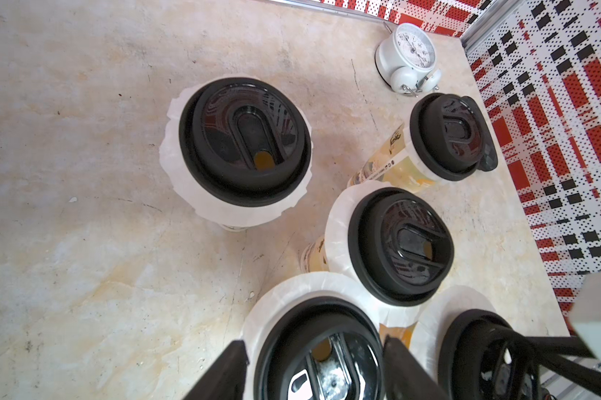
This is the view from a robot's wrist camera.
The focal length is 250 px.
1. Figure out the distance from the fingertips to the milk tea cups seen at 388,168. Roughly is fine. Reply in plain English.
Around 236 millimeters, I'd say.
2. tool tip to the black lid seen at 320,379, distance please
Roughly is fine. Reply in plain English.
Estimated at 61 millimeters.
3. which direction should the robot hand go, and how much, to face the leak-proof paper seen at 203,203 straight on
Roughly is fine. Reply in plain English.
Roughly 72 millimeters left and 21 millimeters up.
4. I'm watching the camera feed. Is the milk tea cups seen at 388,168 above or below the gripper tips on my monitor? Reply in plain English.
In the photo, the milk tea cups seen at 388,168 is above the gripper tips.
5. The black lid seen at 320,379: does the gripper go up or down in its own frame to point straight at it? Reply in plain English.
Move the gripper down.
